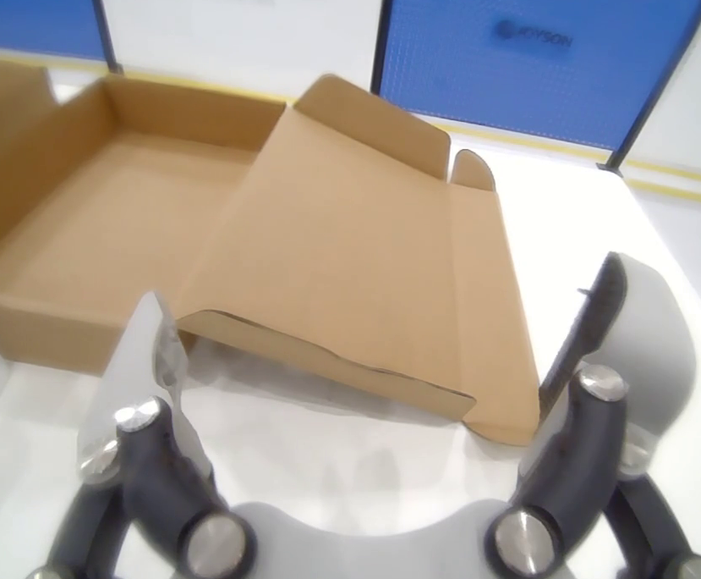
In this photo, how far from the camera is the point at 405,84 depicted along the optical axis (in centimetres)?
220.6

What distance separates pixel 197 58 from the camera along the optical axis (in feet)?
7.491

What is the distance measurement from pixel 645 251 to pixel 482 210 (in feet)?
0.663

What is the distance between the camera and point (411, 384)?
24.2cm

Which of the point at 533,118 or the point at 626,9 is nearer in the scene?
the point at 626,9

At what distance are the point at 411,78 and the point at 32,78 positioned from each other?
2064 mm

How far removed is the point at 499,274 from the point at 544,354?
0.294ft

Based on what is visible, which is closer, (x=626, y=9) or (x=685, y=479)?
(x=685, y=479)

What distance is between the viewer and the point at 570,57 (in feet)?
6.478

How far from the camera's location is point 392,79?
2.192 meters

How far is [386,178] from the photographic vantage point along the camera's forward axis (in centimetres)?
43.3

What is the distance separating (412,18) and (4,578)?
2345 mm

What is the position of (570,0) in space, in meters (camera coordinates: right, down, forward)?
(1.050, -1.390, 1.787)

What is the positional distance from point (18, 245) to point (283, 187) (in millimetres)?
236

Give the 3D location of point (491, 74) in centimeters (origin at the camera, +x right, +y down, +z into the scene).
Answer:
(75.2, -115.6, 209.7)

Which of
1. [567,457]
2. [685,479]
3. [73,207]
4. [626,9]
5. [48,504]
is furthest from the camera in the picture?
[626,9]

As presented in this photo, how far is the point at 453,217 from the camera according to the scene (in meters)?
0.431

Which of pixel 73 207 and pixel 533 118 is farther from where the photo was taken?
pixel 533 118

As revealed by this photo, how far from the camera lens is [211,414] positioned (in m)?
0.279

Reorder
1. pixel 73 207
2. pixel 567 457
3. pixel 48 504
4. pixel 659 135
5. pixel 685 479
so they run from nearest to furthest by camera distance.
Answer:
pixel 567 457 < pixel 48 504 < pixel 685 479 < pixel 73 207 < pixel 659 135

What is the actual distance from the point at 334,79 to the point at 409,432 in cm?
36.4

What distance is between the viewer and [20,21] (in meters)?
2.230

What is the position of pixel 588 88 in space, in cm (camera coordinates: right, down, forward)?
(129.4, -109.8, 207.4)
